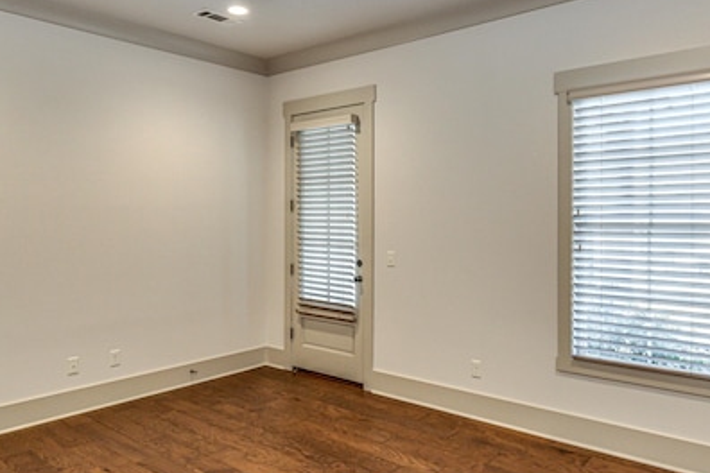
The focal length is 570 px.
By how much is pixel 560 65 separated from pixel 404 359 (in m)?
2.44

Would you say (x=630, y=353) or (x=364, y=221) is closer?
(x=630, y=353)

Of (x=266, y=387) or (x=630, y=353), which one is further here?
(x=266, y=387)

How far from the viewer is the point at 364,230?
473 cm

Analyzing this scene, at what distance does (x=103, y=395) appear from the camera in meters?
4.41

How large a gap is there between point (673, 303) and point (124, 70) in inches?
164

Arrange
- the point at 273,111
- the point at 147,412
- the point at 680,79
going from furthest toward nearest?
the point at 273,111 → the point at 147,412 → the point at 680,79

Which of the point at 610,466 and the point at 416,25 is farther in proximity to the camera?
the point at 416,25

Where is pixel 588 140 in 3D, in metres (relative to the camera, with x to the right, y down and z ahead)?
(1.45, -0.60, 3.48)

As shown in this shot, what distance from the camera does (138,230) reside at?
4605 millimetres

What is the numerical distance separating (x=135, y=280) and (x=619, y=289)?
354 centimetres

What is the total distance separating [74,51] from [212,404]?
9.26ft

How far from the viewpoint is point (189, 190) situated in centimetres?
494

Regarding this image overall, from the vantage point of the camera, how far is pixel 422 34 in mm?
4296

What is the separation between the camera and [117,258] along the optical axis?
4487 millimetres

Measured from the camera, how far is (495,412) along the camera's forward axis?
3.96 m

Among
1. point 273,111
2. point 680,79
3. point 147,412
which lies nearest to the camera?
point 680,79

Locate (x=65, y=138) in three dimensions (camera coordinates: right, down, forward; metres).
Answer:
(-2.09, -0.71, 4.18)

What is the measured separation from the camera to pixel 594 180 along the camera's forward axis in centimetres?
345

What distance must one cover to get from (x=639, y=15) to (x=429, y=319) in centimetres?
247

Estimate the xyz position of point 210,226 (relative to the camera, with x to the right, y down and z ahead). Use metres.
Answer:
(-1.27, -0.09, 5.10)

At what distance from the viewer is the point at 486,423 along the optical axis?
3.97m

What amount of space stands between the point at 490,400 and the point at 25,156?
362cm
